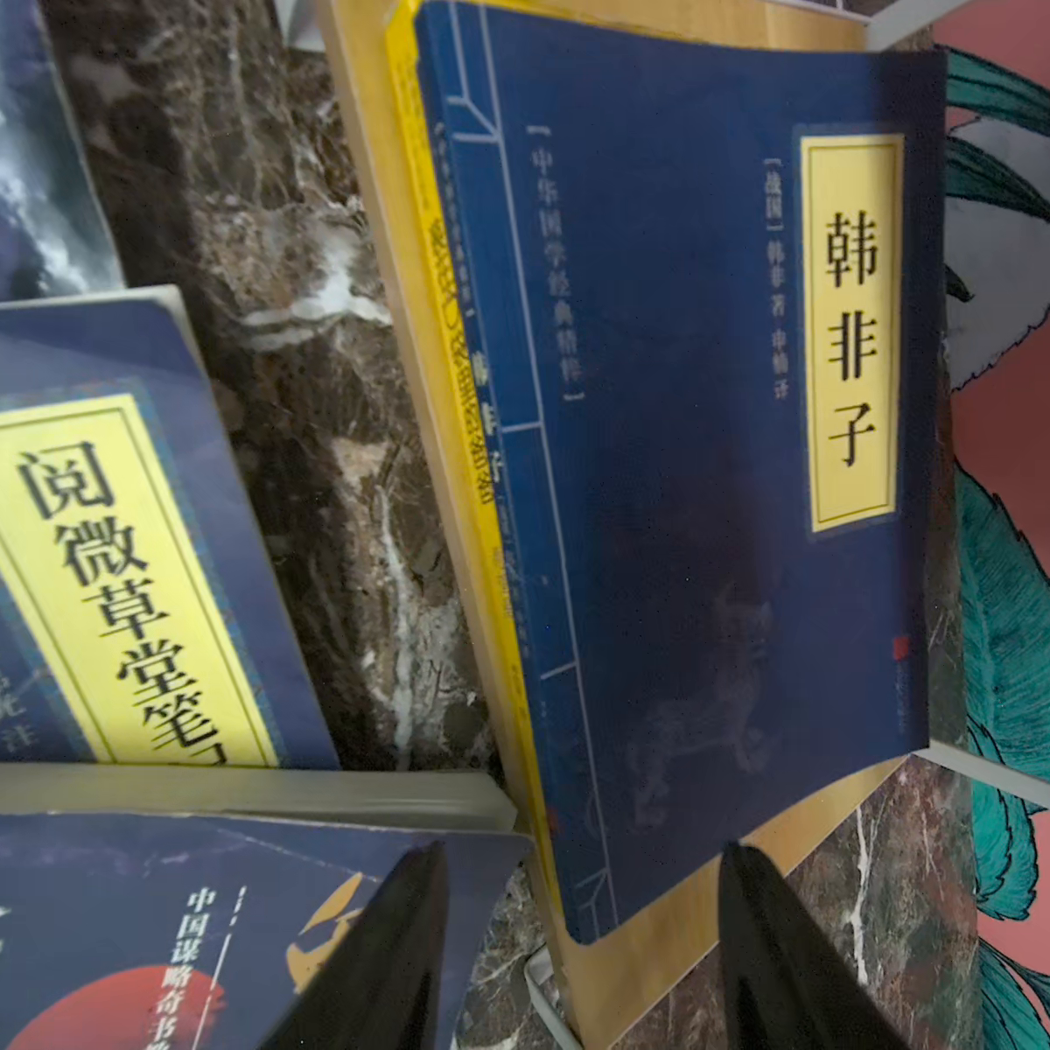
With x growing to the right, is centre_x minus the navy labelled book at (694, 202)'s x less than zero?
[A] no [B] yes
Answer:
[B] yes
If you guide a person sharing the camera's view toward the navy labelled book by clock directions, with 12 straight ahead, is it closer to 3 o'clock or 9 o'clock?
[A] 3 o'clock [B] 9 o'clock
Answer:
[A] 3 o'clock
